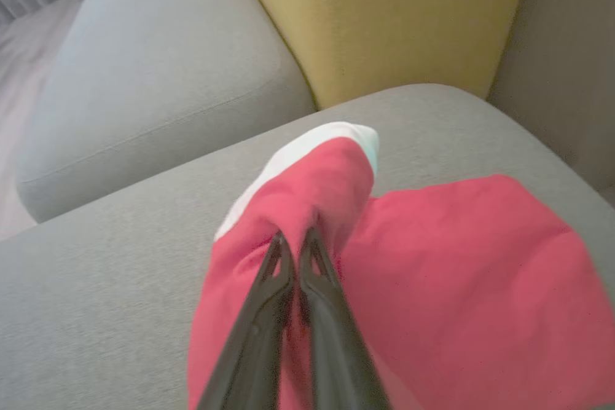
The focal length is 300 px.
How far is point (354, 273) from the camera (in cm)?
21.5
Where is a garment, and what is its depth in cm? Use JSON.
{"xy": [481, 307], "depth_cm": 18.5}
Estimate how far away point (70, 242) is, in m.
0.327
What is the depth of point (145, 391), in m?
0.215
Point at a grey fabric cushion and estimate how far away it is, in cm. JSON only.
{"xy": [176, 77], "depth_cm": 52.7}
